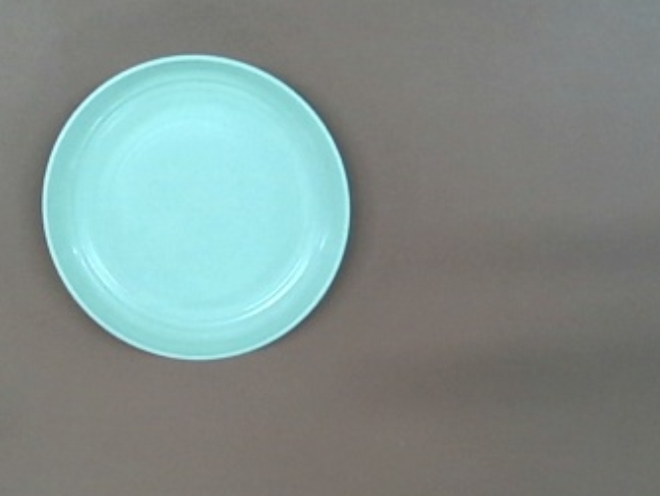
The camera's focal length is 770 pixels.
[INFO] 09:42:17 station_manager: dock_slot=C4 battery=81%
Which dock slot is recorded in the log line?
The recorded dock slot is C4.
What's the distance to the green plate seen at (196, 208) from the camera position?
51.2 cm.
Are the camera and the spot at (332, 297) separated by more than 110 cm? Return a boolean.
false
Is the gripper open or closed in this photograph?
The gripper is not visible.
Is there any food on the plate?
No.
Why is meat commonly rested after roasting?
Resting allows the juices to redistribute, so that the meat remains moist when it is carved.
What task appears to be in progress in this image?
No task is evident.
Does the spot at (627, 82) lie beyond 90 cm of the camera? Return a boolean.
false
